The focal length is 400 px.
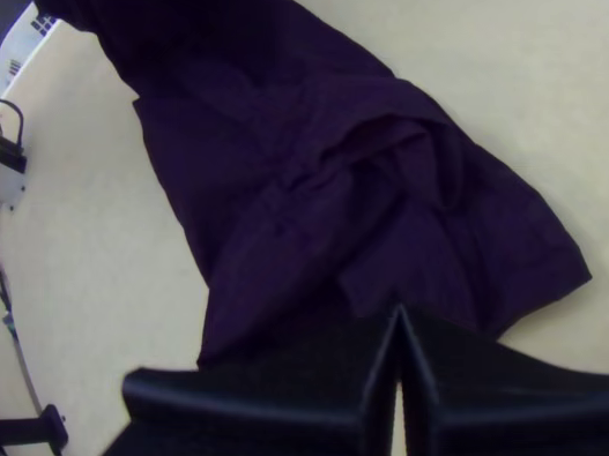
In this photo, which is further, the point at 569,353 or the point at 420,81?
the point at 420,81

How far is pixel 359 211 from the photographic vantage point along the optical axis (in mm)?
217

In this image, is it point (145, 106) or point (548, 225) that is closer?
point (548, 225)

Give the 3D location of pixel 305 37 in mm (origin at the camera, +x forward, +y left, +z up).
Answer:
(303, 5, 156)

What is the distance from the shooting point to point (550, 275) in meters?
0.189

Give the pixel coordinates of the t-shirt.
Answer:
(310,178)

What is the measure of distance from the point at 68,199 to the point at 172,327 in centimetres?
22.3

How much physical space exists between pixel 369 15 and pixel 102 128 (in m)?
0.310

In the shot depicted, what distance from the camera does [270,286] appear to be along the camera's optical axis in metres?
0.233

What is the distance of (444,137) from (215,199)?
155mm

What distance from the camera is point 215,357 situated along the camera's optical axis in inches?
9.37

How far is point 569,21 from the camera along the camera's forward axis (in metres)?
0.229

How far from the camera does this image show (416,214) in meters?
0.213

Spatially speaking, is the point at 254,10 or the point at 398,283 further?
the point at 254,10

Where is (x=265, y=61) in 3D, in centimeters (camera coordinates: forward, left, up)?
(30.7, 3.7, 13.4)

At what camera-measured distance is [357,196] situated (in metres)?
0.218

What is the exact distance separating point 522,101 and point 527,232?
4.02 inches

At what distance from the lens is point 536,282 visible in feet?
0.627
